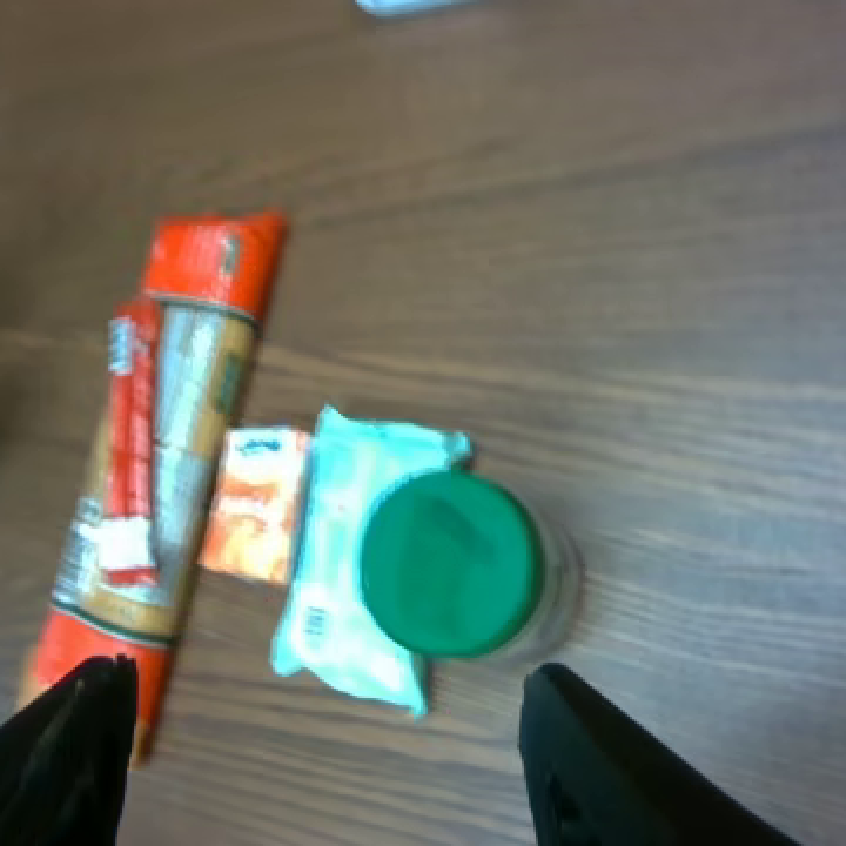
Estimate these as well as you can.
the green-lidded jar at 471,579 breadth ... 6 cm
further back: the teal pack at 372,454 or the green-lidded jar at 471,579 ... The teal pack
